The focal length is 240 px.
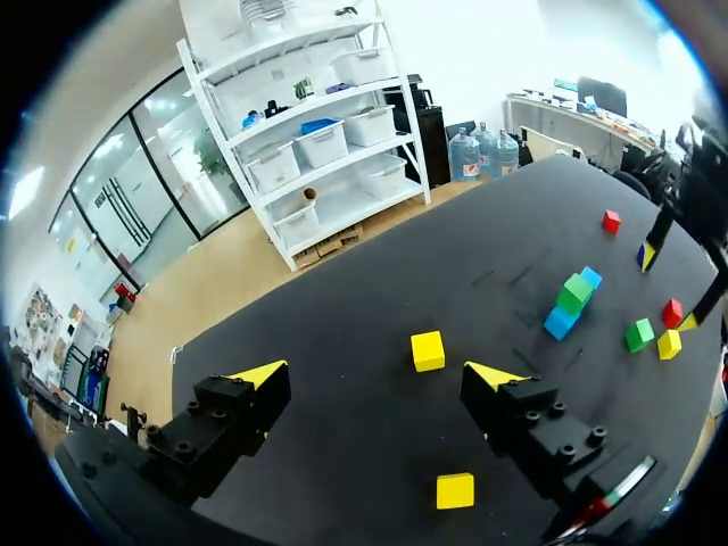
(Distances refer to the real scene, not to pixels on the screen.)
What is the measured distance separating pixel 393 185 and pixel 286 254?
0.839 meters

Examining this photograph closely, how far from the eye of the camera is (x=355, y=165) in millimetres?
1555

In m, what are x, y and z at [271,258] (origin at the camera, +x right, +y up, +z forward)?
(-0.797, 0.148, 1.722)

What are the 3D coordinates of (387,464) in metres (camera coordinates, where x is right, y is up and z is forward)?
(0.012, -0.176, 0.176)

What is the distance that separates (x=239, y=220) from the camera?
2.446m

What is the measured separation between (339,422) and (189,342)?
340mm

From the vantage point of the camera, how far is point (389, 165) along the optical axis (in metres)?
1.465

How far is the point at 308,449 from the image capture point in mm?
197

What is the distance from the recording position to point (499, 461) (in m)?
0.149

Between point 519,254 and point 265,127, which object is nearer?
point 519,254

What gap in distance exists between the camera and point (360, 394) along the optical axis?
0.234m

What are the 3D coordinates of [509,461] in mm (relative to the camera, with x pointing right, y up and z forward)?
(124, -170, 146)

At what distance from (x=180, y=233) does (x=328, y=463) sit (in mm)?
3163

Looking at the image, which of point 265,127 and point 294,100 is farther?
point 294,100

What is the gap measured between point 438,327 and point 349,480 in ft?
0.643

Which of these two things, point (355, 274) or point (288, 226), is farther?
point (288, 226)

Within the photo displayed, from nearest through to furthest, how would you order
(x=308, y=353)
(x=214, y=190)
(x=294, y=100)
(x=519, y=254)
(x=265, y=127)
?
(x=308, y=353) < (x=519, y=254) < (x=265, y=127) < (x=294, y=100) < (x=214, y=190)

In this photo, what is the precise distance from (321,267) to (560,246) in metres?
0.394

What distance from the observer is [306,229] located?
1.440 meters

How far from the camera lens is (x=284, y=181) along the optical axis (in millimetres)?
1193

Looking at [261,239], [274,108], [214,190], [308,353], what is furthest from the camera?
[214,190]

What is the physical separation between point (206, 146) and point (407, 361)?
296.0cm

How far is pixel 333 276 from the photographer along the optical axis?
0.363m
